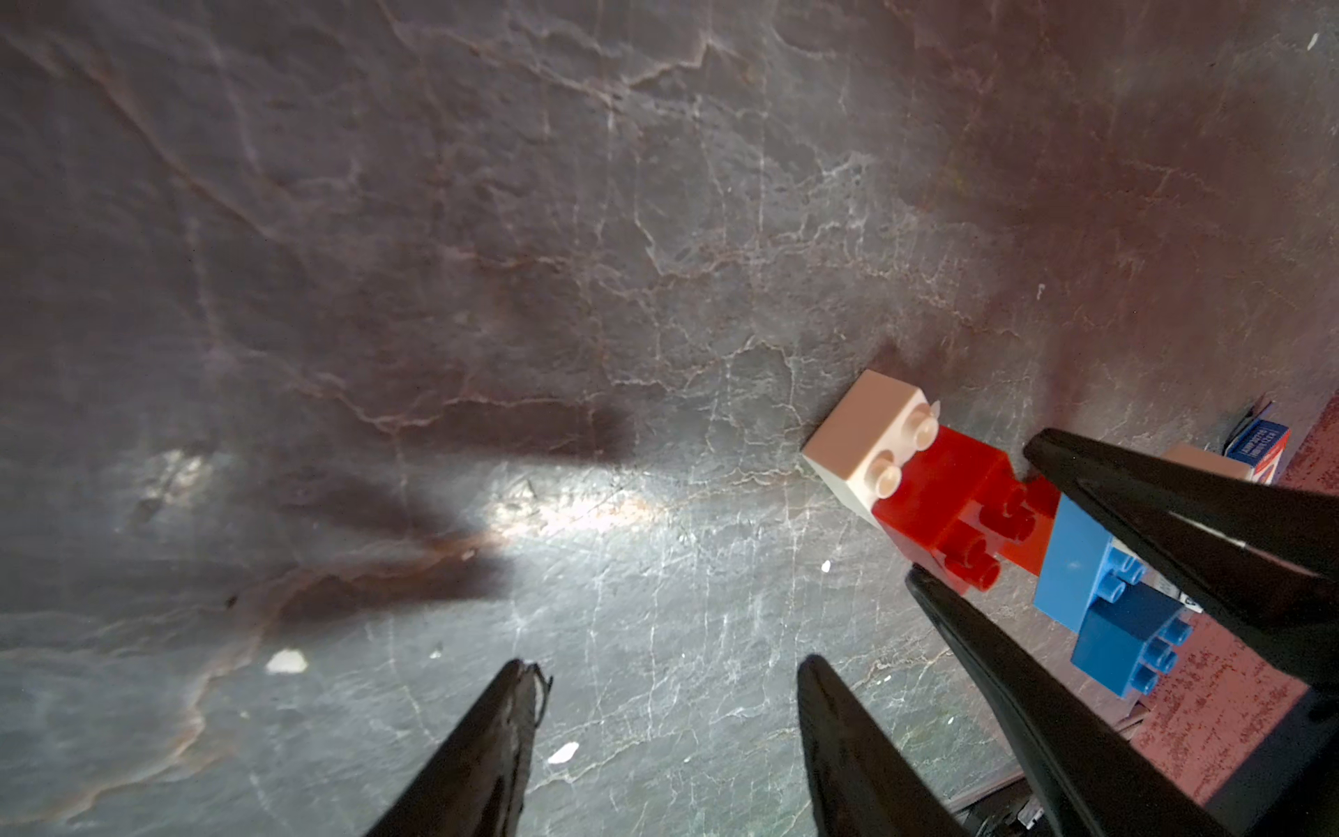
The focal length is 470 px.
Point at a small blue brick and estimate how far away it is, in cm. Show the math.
Position in the image: (1132, 632)
Opposite edges: (1106, 686), (1156, 591)
Size in pixels = √((1156 - 1106)² + (686 - 591)²) = 107 px
Physical size ≈ 4.3 cm
Depth = focal length × physical size / size in pixels = 470 × 4.3 / 107 = 18.9 cm
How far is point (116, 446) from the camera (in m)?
0.07
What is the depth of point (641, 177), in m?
0.10
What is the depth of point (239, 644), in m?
0.09
